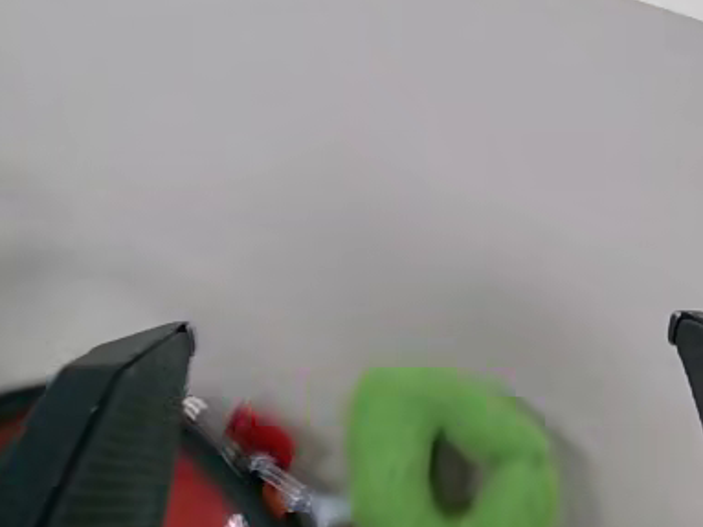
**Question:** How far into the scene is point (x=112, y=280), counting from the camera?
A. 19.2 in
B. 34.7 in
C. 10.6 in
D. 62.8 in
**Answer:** C

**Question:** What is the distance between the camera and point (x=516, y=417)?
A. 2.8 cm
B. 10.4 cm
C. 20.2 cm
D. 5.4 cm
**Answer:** C

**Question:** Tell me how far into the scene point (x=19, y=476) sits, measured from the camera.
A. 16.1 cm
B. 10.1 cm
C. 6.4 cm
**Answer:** C

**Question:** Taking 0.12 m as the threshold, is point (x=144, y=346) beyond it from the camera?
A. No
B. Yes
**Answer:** A

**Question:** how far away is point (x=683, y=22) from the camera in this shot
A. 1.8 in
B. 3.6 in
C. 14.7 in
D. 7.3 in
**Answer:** C

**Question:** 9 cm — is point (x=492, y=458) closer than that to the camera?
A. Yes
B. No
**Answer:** B

